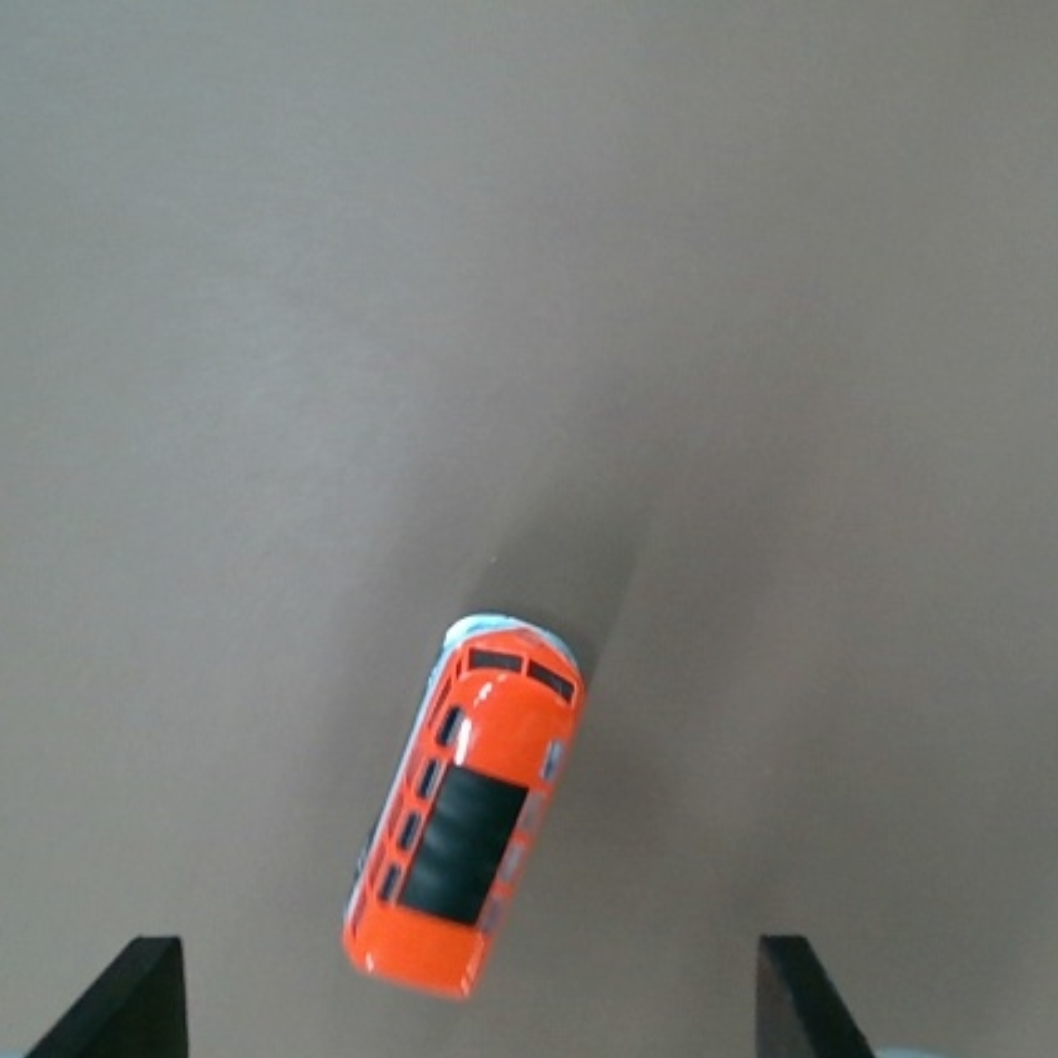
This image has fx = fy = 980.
From the image, estimate how long the small orange-red toy bus really is. Tell me briefly.

Probably 125 millimeters.

Jaw opening for the small orange-red toy bus? Tell me briefly.

Roughly 50 millimeters.

Distance of the small orange-red toy bus from the lens? Tell me briefly.

The camera is 306 millimeters from the small orange-red toy bus.

